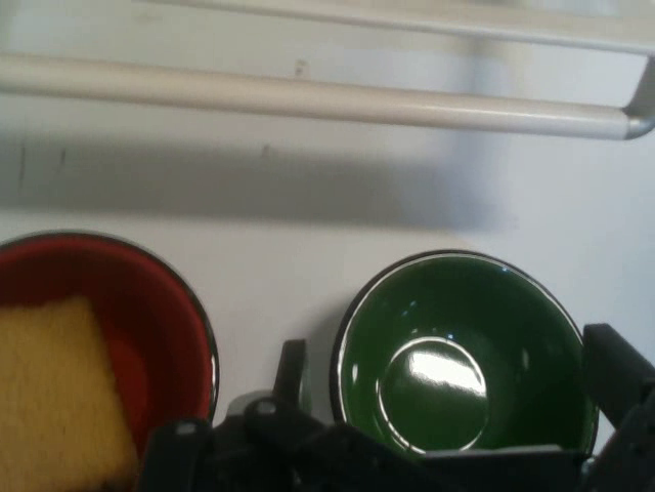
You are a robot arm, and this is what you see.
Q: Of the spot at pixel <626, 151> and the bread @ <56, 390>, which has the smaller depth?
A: the bread @ <56, 390>
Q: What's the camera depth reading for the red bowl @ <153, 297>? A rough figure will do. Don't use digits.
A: thirteen inches
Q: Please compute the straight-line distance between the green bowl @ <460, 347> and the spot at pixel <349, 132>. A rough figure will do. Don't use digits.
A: seven inches
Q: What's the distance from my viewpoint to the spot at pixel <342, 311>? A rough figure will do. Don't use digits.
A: sixteen inches
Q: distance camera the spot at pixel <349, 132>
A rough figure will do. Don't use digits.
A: eighteen inches
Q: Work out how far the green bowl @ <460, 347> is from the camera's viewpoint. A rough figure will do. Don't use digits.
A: sixteen inches
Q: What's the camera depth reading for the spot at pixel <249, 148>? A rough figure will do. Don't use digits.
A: seventeen inches
